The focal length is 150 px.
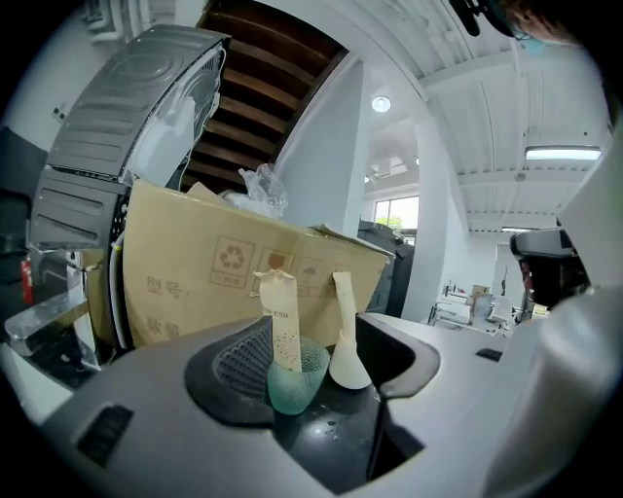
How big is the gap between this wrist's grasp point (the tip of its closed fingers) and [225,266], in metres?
0.152

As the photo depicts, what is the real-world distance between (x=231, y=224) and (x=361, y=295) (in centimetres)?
31.4

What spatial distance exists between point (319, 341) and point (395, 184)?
3.622 meters

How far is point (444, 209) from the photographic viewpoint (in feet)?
2.985

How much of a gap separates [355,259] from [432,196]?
48.89 inches

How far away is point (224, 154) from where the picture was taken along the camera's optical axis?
137.6cm

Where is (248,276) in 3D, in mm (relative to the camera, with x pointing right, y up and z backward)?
(-94, -44, -203)

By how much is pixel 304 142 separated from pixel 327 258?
1428mm

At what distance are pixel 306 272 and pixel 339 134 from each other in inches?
35.84

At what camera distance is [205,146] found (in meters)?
1.243

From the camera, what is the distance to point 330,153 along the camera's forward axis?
2.624ft

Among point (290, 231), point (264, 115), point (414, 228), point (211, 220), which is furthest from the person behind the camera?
point (414, 228)

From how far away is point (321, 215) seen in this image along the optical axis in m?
0.746

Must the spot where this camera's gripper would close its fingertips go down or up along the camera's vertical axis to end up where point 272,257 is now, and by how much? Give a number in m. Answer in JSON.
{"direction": "up", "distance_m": 0.038}

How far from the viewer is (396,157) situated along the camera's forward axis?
2511 millimetres

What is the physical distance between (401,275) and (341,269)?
49.09 inches

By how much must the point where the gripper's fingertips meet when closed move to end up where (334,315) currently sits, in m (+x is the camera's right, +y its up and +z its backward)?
(0.039, -0.096, -0.190)

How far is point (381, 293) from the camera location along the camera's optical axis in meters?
0.937

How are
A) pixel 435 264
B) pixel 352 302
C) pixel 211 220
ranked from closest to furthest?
1. pixel 211 220
2. pixel 352 302
3. pixel 435 264

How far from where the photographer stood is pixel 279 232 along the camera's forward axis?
0.210 meters

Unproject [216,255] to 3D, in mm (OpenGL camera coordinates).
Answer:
(-130, -11, -178)

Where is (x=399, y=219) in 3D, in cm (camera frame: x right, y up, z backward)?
(197.8, 63.3, -304.5)

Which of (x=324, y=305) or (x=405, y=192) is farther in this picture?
(x=405, y=192)

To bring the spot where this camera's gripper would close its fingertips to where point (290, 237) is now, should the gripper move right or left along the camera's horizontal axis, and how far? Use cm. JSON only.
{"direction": "left", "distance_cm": 4.1}

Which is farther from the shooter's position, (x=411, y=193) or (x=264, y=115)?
(x=411, y=193)

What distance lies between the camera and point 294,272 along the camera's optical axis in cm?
23.4

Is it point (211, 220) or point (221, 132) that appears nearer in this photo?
point (211, 220)
